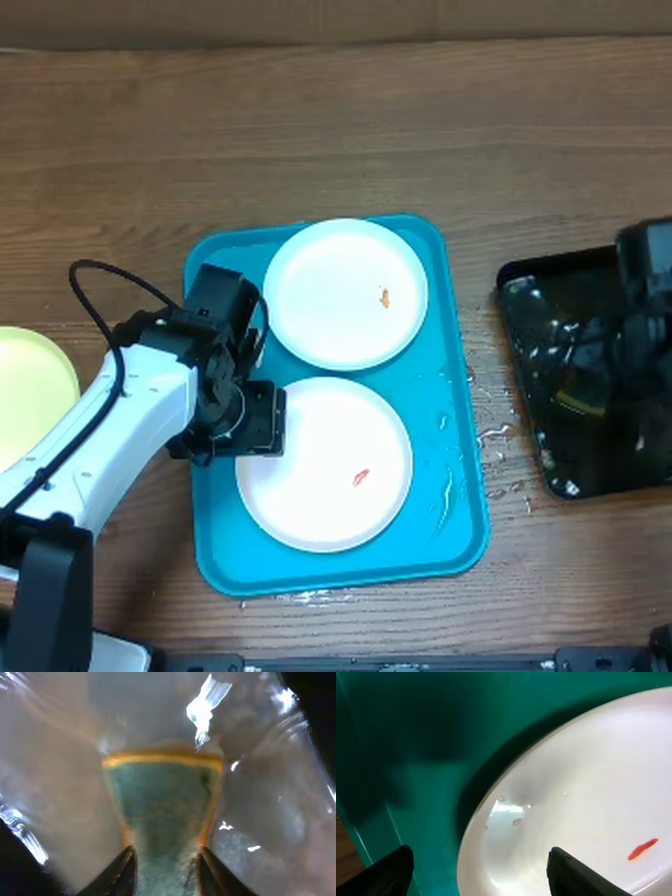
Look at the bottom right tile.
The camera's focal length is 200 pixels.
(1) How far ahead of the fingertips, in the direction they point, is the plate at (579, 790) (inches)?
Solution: 1.3 in
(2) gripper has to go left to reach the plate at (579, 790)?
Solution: no
